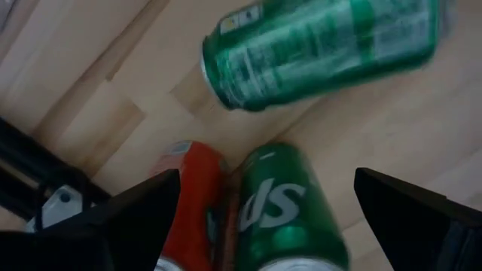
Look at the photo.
Operator: Do you know how far the fingertips are from the green soda can at pixel (x=290, y=49)?
Robot: Roughly 0.069 meters
